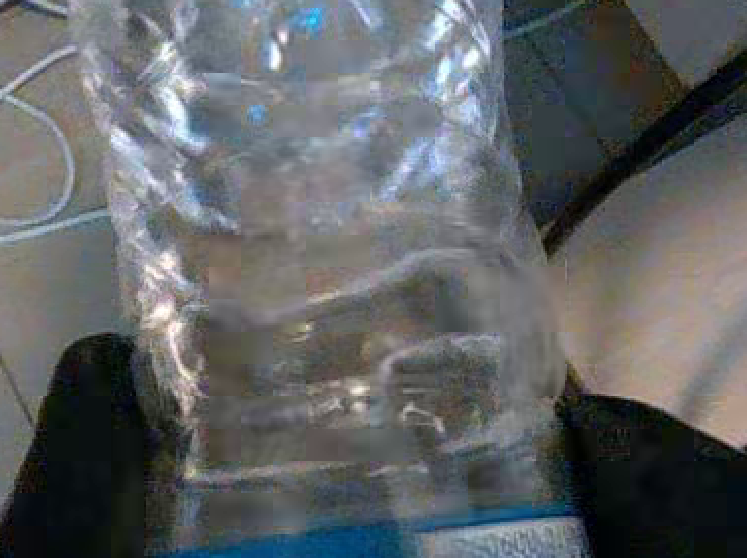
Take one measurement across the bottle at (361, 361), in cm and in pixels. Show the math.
True size ≈ 4.4 cm
Edges: (146, 378), (558, 347)
Size in pixels = √((558 − 146)² + (378 − 347)²) = 413 px
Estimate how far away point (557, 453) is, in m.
0.081
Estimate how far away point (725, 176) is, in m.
0.657
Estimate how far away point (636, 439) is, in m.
0.079
